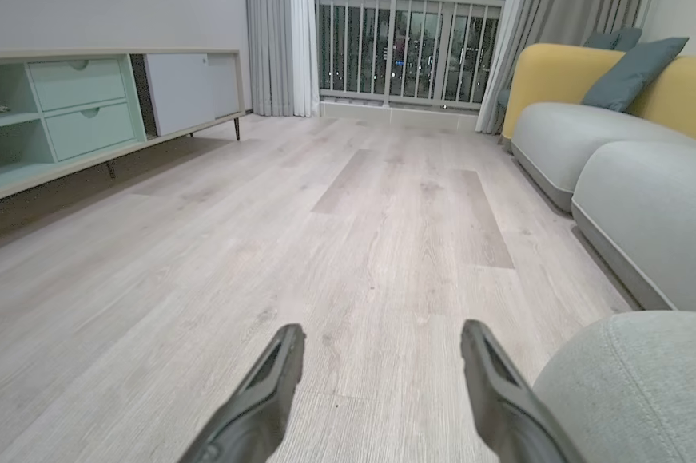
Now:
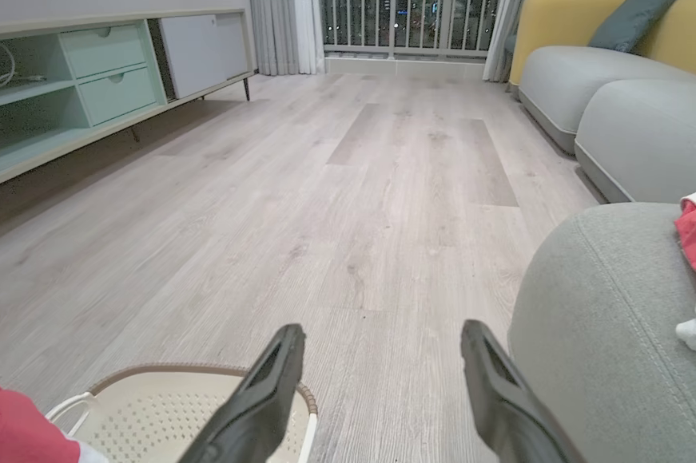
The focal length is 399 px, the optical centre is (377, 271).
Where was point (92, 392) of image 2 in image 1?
out of view
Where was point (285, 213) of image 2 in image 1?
[259, 267]
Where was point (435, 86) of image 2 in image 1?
[427, 135]
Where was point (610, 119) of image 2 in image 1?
[611, 181]
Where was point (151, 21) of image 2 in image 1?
[134, 57]
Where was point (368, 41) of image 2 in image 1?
[364, 88]
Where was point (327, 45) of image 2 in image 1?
[323, 90]
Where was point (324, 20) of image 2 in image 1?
[321, 65]
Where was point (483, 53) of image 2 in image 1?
[477, 106]
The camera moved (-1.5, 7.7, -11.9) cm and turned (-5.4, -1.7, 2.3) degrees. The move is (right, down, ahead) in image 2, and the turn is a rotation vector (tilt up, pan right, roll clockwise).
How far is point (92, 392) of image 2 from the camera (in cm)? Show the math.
In image 1: out of view, so can't triangulate
Estimated depth: about 49.1 cm
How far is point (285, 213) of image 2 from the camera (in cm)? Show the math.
In image 1: (259, 267)
Lens distortion: small
Corrected for the turn = (259, 267) rotated by (5.4, 1.7, -2.3) degrees = (270, 234)
Shift in y = 234 - 213 = 21 px
Pixels from centre = 234 - 271 = -37 px
Depth = (focal length * move down - pixels from centre * move ahead) / shift = (399 * 7.7 - (-37) * (-11.9)) / 21 = (3072.3 - 440.3) / 21 = 2632 / 21 = 125.3 cm
